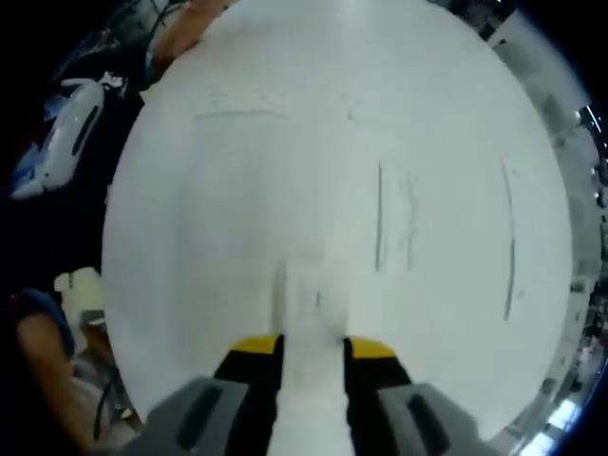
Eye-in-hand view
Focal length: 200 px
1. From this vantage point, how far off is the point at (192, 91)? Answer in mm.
approx. 175 millimetres
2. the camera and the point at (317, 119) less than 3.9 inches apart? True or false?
false
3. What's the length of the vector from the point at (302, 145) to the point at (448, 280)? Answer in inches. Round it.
approx. 8 inches
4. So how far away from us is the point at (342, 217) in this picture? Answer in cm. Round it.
approx. 16 centimetres
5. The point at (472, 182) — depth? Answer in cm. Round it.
approx. 17 centimetres
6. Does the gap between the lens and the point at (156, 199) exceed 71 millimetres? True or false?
true
